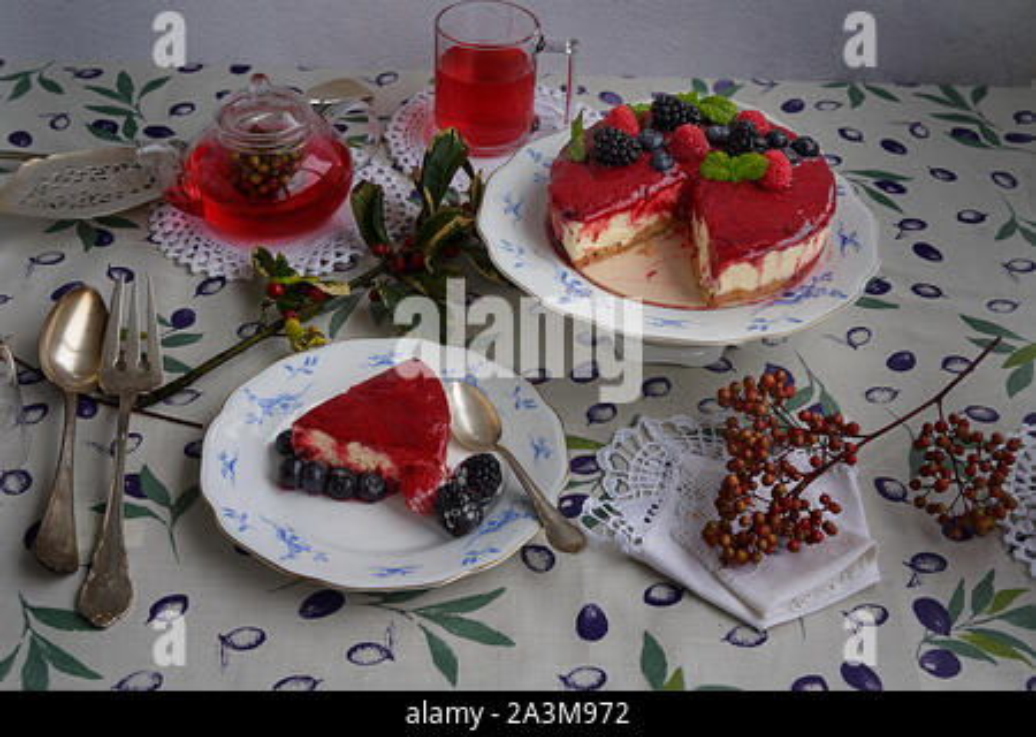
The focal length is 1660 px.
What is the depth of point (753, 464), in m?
0.92
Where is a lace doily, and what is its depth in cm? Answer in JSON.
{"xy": [298, 249], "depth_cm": 110.0}
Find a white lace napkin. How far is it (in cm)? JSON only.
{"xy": [678, 514], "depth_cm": 93.3}
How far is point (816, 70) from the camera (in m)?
1.29
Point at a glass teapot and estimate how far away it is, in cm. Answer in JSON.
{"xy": [270, 164], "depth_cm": 107.0}
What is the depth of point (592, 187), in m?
1.03
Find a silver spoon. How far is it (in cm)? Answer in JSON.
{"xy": [72, 378], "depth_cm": 97.8}
